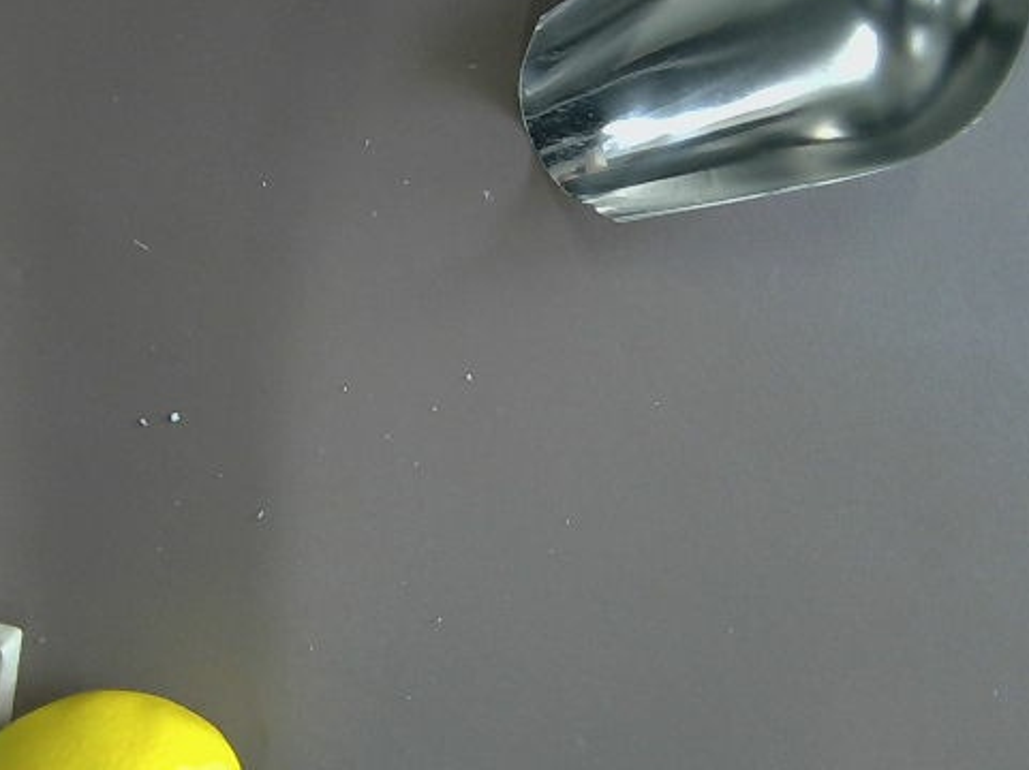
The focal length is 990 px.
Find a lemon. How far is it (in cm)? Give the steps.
Position in the image: (90, 728)
Edges: (1, 730), (217, 730)
Span in pixels = 217 - 1 = 216 px
True span ≈ 7.0 cm
Depth = focal length · true span / span in pixels = 990 · 7.0 / 216 = 32.1 cm
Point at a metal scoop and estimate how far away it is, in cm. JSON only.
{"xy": [818, 26], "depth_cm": 30.6}
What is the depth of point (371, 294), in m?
0.34
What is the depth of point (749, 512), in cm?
34.6
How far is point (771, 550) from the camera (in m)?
0.35
